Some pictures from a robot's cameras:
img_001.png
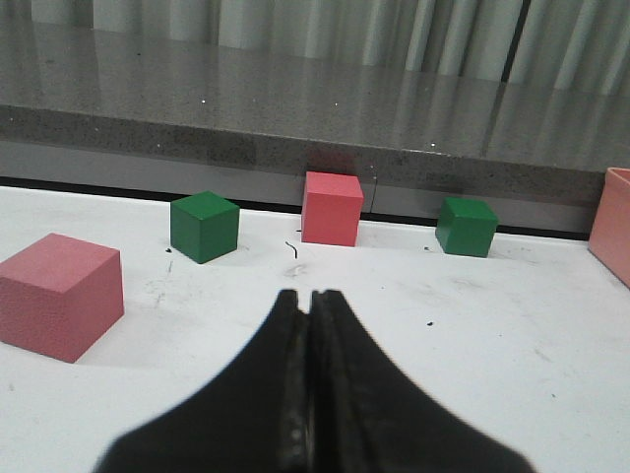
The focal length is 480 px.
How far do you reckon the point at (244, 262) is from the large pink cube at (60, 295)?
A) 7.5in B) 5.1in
A)
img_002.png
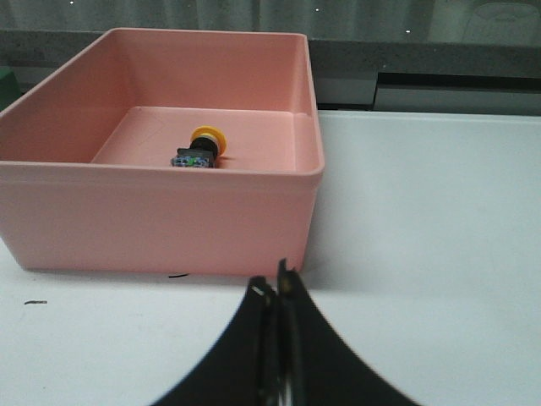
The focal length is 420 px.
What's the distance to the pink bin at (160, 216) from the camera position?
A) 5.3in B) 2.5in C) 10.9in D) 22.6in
C)
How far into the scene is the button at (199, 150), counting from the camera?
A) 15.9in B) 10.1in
A)
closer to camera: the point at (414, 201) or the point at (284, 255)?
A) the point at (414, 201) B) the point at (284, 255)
B)
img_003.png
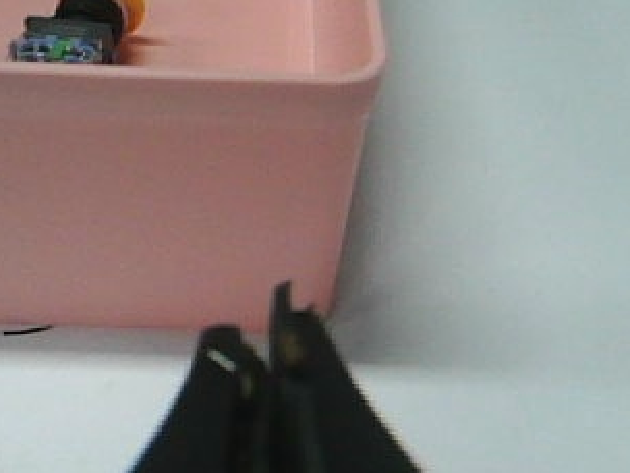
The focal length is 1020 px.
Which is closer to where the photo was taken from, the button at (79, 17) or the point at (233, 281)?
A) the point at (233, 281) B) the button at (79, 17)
A)
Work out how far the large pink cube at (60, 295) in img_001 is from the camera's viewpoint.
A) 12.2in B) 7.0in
A)
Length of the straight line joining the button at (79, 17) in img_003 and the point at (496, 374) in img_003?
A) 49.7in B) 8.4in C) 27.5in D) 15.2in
B)
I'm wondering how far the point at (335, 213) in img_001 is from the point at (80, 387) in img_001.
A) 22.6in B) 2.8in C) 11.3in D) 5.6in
C)
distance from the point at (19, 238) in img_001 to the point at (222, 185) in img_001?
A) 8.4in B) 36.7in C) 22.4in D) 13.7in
A)
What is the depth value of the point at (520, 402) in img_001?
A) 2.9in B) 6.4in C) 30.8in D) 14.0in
D)
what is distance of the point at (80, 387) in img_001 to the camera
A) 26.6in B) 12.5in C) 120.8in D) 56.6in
B)
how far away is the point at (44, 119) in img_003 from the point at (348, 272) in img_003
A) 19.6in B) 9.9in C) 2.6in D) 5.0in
D)
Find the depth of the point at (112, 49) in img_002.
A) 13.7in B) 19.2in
B)
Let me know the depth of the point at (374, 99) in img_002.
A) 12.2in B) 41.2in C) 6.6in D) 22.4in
D)
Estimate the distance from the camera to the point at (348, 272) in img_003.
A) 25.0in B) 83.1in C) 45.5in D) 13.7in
D)
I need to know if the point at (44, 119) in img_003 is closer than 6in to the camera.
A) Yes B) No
B)
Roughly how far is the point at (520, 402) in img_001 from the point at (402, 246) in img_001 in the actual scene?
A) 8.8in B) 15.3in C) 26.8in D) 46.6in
A)
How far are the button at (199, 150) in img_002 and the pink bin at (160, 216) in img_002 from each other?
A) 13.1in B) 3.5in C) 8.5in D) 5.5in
D)
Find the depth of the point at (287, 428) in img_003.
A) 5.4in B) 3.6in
B)
